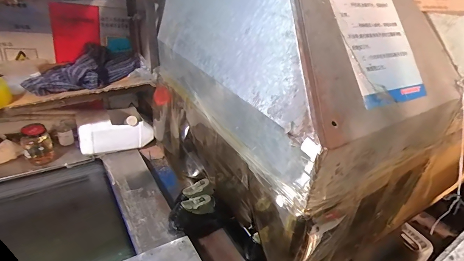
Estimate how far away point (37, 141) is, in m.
0.91
